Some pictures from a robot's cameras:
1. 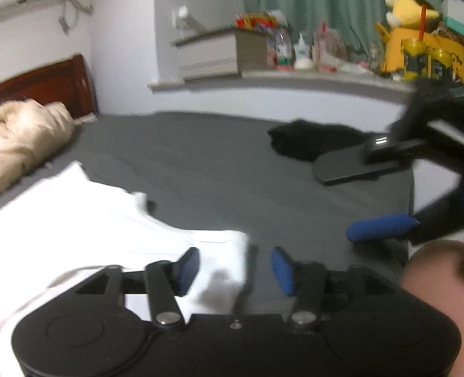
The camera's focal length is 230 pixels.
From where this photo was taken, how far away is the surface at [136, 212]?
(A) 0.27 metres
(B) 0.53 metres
(A) 0.27 metres
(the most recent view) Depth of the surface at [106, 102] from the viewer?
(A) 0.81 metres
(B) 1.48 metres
(B) 1.48 metres
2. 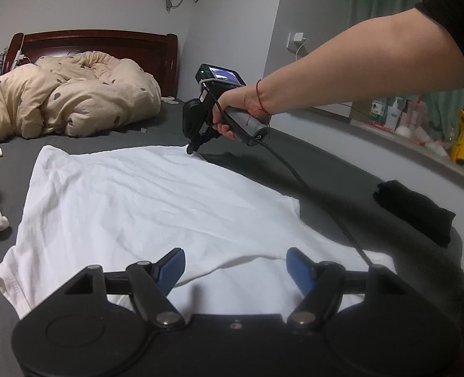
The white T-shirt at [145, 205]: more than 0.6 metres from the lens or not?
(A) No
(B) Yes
(A) No
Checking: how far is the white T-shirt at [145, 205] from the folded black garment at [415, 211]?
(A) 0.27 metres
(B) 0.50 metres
(B) 0.50 metres
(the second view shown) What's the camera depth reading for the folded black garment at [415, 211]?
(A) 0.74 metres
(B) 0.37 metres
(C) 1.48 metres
(B) 0.37 metres
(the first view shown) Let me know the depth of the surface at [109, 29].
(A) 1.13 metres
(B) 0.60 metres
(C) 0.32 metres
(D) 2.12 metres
(A) 1.13 metres
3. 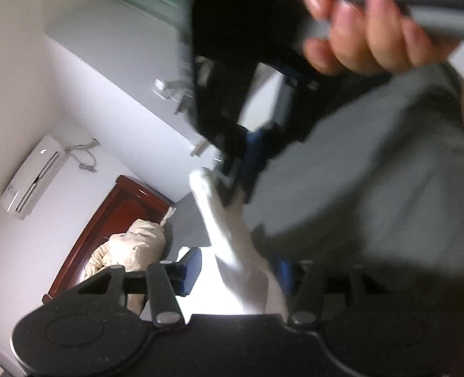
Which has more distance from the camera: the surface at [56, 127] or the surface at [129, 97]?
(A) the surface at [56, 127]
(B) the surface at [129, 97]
(A) the surface at [56, 127]
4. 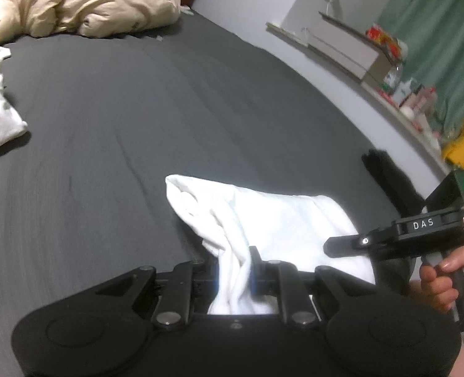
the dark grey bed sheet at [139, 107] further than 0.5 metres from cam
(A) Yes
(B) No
(B) No
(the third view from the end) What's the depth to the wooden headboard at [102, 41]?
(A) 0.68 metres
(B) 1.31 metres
(B) 1.31 metres
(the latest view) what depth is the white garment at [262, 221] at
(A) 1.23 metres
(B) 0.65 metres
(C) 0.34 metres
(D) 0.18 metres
(D) 0.18 metres
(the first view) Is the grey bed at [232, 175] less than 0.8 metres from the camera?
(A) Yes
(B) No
(A) Yes
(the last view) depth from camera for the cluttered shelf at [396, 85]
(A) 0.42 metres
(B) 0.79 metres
(B) 0.79 metres
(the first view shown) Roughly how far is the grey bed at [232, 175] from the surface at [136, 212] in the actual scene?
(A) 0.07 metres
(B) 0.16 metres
(B) 0.16 metres
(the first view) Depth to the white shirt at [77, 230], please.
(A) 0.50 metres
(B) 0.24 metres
(B) 0.24 metres
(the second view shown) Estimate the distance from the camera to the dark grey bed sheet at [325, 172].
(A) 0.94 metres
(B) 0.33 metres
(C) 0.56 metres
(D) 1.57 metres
(C) 0.56 metres
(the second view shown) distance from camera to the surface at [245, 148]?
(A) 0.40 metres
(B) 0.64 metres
(B) 0.64 metres
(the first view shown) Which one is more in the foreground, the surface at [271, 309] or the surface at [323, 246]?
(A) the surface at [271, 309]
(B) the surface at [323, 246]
(A) the surface at [271, 309]
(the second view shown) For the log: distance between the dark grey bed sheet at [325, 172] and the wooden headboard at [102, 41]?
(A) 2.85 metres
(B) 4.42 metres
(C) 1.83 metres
(C) 1.83 metres
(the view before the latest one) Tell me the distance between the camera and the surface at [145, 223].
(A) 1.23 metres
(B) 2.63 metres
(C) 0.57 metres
(A) 1.23 metres
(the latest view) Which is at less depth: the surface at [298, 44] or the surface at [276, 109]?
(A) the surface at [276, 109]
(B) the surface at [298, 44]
(A) the surface at [276, 109]
